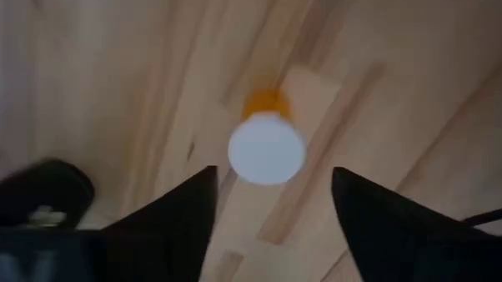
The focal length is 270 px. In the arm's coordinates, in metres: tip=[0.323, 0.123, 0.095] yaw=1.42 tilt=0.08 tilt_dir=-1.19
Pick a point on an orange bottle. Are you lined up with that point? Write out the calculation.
Orange bottle: pixel (266, 144)
Spot straight below the gripper: (279, 141)
Error right in the picture ≈ -0.008 m
Error up in the picture ≈ -0.003 m
Picture right, in the arm's axes = (cos(yaw), sin(yaw)) = (cos(1.42), sin(1.42)) = (0.150, 0.989)
Picture up, in the arm's axes = (-sin(yaw), cos(yaw)) = (-0.989, 0.150)
Move = error right × picture right + error up × picture up = -0.008 × (0.150, 0.989) + (-0.003) × (-0.989, 0.150) = (0.002, -0.008) m
Target = tip + move = (0.323, 0.123) + (0.002, -0.008) = (0.325, 0.115) m
Length of the move = √(0.002² + (-0.008)²) = 0.008 m
Lined up (within 0.02 m)? 0.008 < 0.02, so yes
